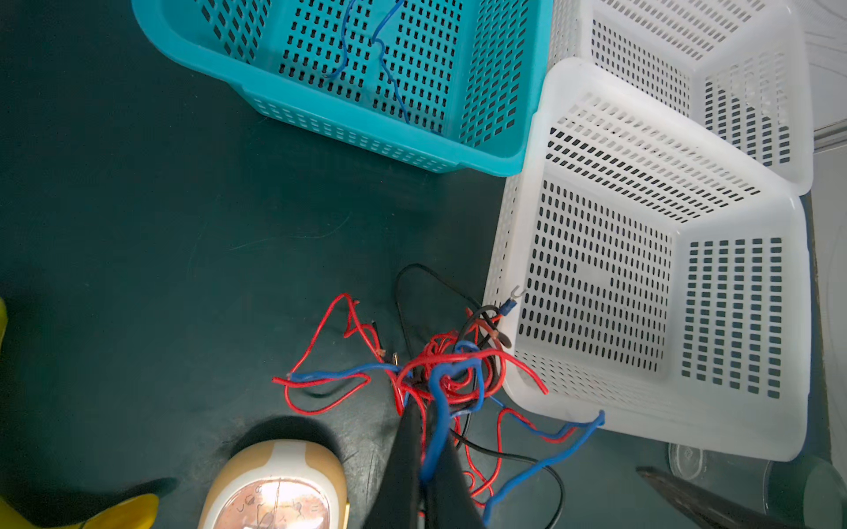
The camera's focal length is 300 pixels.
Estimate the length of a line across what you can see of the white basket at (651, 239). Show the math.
Physical size ≈ 26.7 cm
Edges: (631, 434), (692, 122)
Apparent size = √((692 − 631)² + (434 − 122)²) = 318 px
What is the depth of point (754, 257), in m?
0.339
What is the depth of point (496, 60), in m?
0.286
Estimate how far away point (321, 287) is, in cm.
26.9
